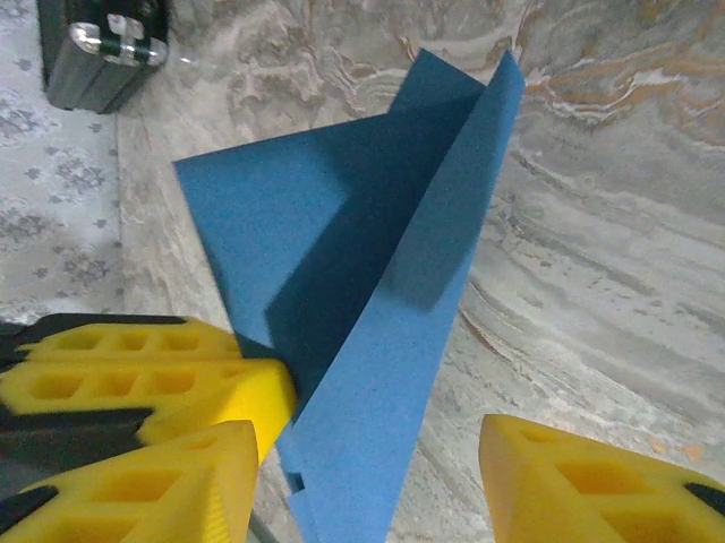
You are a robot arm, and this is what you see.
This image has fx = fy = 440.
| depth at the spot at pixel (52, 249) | 53 cm. |
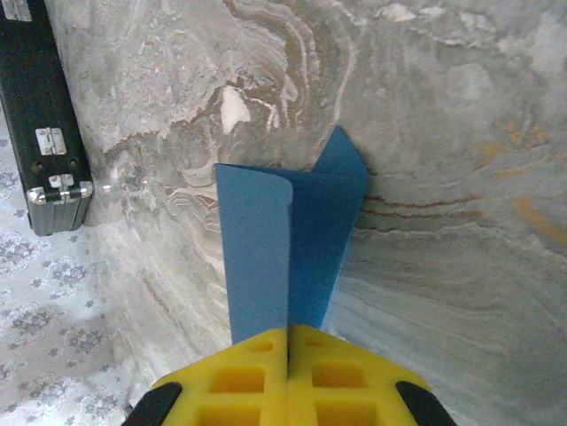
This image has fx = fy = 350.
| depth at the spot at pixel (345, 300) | 11 cm. |
